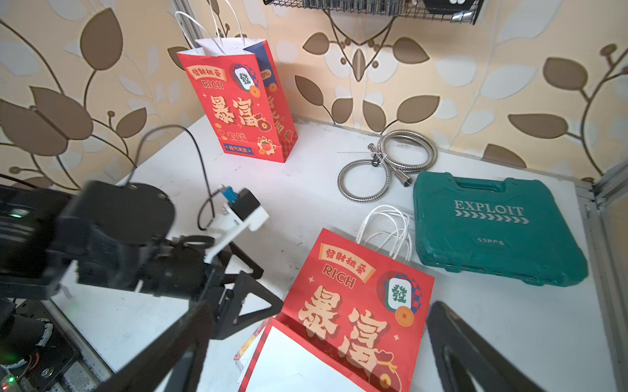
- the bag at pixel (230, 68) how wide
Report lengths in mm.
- 215 millimeters
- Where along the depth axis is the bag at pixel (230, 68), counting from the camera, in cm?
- 47.0 centimeters
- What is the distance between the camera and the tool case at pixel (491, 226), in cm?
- 38.8 centimeters
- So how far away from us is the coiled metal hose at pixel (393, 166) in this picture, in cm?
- 54.9 centimeters
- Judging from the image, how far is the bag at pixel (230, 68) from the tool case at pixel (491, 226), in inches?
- 23.1 inches
